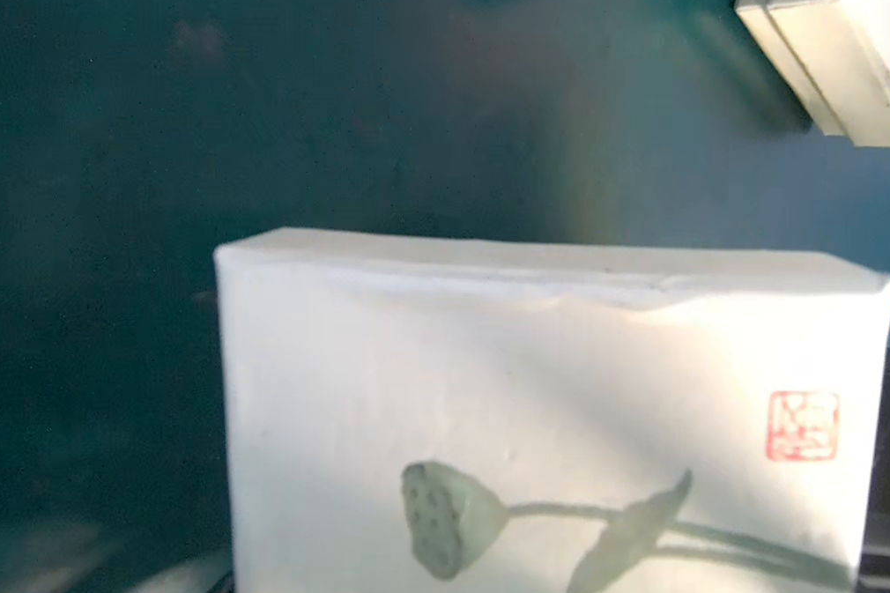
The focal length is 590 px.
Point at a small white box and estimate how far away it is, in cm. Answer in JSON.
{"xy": [481, 403], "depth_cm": 7.0}
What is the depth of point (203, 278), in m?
0.096
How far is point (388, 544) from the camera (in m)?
0.074
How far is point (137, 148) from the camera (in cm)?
8.7
